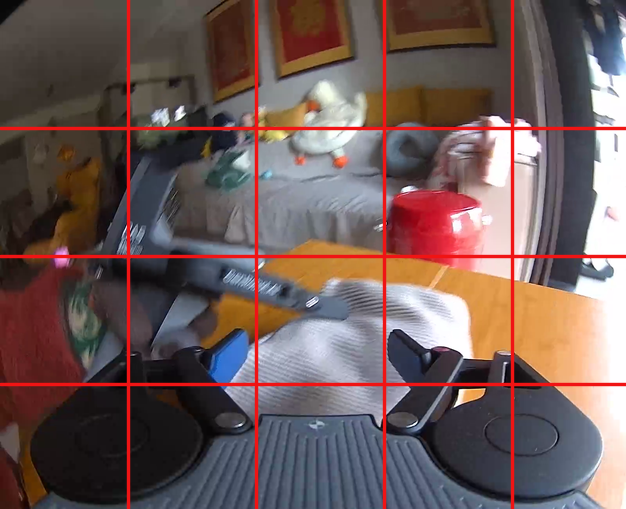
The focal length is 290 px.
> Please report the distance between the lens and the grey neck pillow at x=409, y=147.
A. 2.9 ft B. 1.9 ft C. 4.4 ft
C
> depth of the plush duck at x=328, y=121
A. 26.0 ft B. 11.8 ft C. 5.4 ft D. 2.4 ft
C
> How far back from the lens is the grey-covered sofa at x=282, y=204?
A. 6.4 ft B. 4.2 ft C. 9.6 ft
B
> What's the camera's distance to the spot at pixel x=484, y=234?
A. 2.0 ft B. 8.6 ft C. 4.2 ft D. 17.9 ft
A
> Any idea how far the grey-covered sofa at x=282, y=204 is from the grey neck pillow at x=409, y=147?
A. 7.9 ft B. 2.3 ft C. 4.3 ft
B
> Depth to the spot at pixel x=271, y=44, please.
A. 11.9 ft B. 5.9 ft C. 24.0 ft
B
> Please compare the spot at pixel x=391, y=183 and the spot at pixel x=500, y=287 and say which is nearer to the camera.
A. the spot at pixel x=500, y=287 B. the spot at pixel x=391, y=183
A
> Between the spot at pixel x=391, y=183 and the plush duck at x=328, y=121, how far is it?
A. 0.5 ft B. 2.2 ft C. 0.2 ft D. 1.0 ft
B
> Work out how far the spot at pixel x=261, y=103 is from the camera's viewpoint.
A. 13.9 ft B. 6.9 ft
B
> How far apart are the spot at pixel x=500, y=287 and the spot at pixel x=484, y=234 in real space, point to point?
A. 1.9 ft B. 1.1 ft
B
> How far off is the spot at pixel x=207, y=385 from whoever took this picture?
0.2 ft
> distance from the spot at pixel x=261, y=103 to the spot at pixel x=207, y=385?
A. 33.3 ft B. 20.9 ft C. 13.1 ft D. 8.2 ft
D
